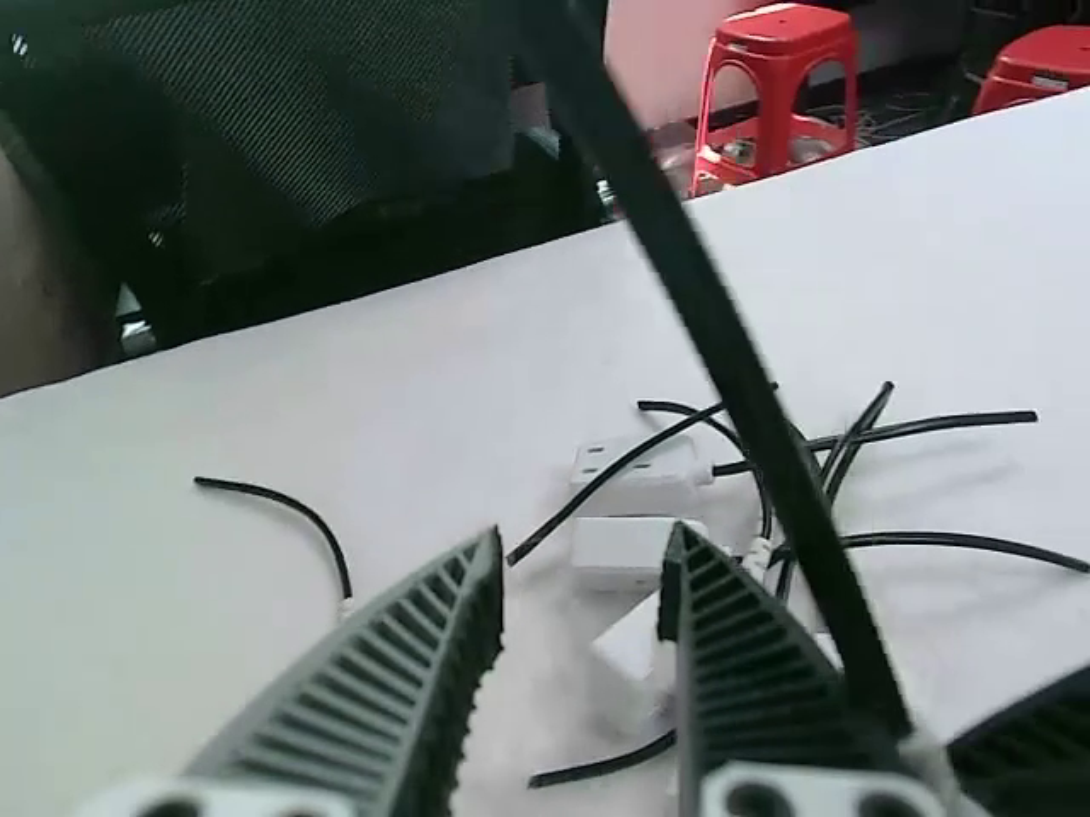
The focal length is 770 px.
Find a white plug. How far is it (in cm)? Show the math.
Location: (619, 552)
Endpoints: (624, 518), (624, 589)
Size in the image = 589 − 518 = 71 px
Physical size ≈ 2.5 cm
Distance from the camera = focal length × physical size / size in the image = 770 × 2.5 / 71 = 27.1 cm
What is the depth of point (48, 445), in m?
0.44
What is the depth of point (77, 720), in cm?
28.9
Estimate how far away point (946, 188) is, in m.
0.44
